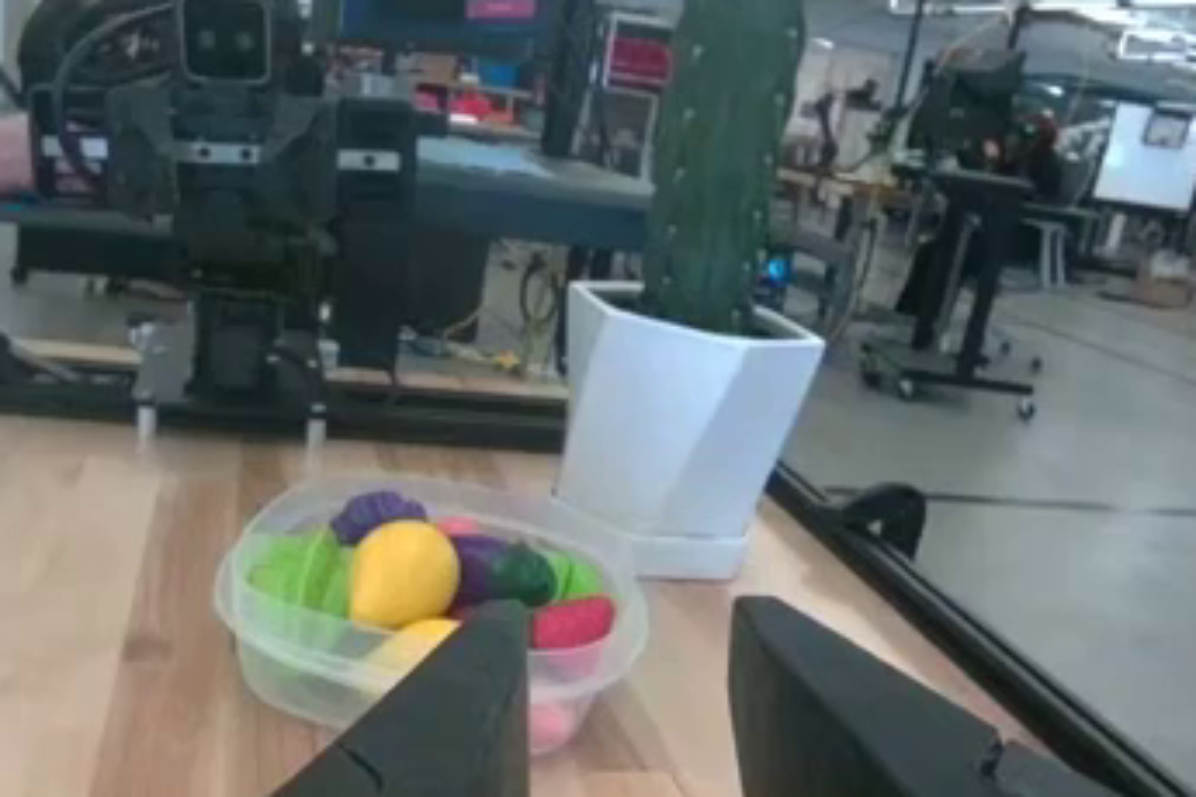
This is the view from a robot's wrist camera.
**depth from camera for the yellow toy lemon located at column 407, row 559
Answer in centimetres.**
Somewhere near 43.9 cm.

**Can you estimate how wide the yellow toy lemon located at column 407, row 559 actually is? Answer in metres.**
Approximately 0.042 m.

